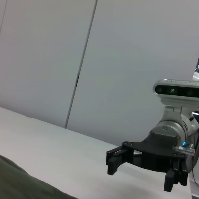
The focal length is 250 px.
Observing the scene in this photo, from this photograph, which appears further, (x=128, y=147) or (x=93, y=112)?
(x=93, y=112)

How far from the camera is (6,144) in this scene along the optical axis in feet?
1.884

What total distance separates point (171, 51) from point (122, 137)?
327mm

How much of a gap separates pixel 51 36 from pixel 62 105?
25.7cm

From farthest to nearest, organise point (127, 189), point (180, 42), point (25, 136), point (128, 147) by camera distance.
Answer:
point (180, 42)
point (25, 136)
point (127, 189)
point (128, 147)

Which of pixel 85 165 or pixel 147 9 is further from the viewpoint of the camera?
pixel 147 9

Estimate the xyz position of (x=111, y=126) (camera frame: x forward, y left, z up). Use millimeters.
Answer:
(889, -41, -94)

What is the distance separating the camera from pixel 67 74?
921mm

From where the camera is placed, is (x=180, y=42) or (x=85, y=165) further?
(x=180, y=42)

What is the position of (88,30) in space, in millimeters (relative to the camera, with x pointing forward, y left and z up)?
(901, 38, 244)

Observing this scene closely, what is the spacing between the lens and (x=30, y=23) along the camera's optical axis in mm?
949

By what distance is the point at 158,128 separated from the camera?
0.416m

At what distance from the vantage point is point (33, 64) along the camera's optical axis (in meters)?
0.951

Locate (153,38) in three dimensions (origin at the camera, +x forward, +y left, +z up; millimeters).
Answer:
(852, -176, 202)

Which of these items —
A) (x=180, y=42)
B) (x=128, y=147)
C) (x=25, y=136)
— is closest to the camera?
(x=128, y=147)

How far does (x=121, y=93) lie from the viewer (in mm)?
879

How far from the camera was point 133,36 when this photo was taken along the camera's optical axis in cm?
86.6

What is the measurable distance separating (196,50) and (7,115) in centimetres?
66.0

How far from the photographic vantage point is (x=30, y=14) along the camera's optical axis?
0.948m

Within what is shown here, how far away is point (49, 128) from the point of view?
2.742 ft

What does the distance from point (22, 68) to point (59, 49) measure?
16.8cm

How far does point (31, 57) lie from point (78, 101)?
249mm

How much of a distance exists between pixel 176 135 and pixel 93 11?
631 millimetres
